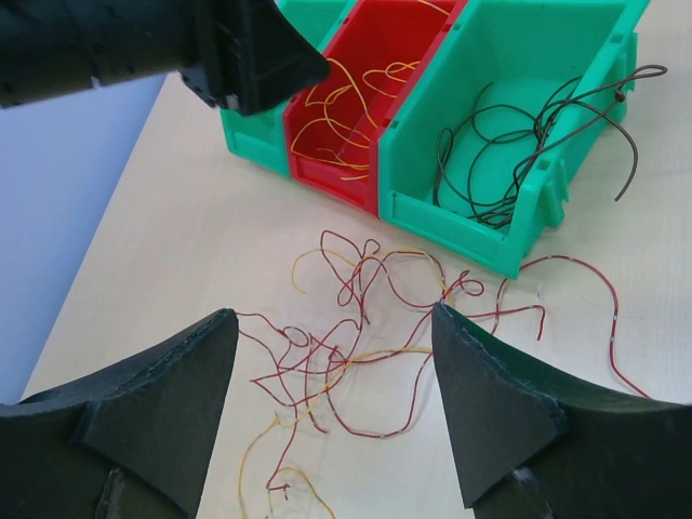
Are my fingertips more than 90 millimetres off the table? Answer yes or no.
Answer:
Yes
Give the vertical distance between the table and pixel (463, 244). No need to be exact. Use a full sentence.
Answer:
Pixel (463, 244) is 36 millimetres above the table.
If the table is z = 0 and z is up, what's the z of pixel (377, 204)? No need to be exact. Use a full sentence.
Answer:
Relative to the table, the height of pixel (377, 204) is 41 millimetres.
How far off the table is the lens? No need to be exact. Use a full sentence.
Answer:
The camera is 303 millimetres above the table.
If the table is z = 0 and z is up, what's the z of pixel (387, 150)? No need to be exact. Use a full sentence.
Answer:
Relative to the table, the height of pixel (387, 150) is 77 millimetres.
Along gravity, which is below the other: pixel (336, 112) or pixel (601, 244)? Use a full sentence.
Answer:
The one that's lower is pixel (601, 244).
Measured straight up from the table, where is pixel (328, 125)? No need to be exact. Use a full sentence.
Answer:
Measured up from the table, pixel (328, 125) is at 38 millimetres.
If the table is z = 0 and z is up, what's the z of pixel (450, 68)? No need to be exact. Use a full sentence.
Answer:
Measured up from the table, pixel (450, 68) is at 69 millimetres.
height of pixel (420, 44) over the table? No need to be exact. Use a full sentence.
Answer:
Pixel (420, 44) is 39 millimetres above the table.
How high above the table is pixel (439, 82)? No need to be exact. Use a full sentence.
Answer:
Relative to the table, the height of pixel (439, 82) is 71 millimetres.
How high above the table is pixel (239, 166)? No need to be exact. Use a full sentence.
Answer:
Measured up from the table, pixel (239, 166) is at 0 millimetres.
